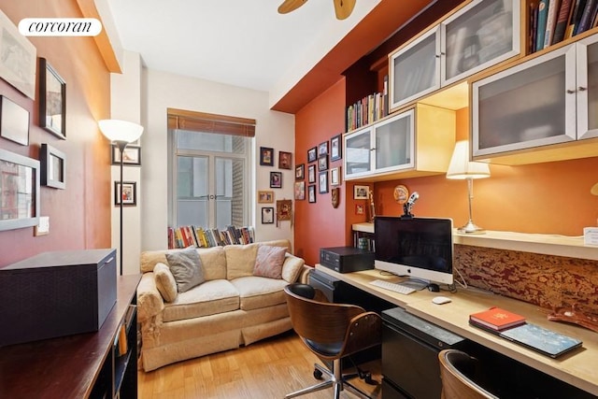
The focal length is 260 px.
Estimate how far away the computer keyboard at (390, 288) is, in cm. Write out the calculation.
Opposite edges: (371, 281), (413, 292)
True size ~ 28.2 cm
Size in pixels = sqrt((413 - 371)**2 + (292 - 281)**2) = 43 px
Depth = focal length * true size / size in pixels = 260 * 28.2 / 43 = 170.5 cm
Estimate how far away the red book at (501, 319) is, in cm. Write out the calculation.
Opposite edges: (469, 316), (525, 321)
True size ~ 25.1 cm
Size in pixels = sqrt((525 - 469)**2 + (321 - 316)**2) = 56 px
Depth = focal length * true size / size in pixels = 260 * 25.1 / 56 = 116.5 cm
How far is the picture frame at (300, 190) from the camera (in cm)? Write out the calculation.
Opposite edges: (299, 181), (299, 200)
True size ~ 25.8 cm
Size in pixels = 200 - 181 = 19 px
Depth = focal length * true size / size in pixels = 260 * 25.8 / 19 = 353.1 cm
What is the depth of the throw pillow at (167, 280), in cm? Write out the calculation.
Opposite edges: (158, 262), (172, 303)
True size ~ 37.0 cm
Size in pixels = sqrt((172 - 158)**2 + (303 - 262)**2) = 43 px
Depth = focal length * true size / size in pixels = 260 * 37.0 / 43 = 223.7 cm
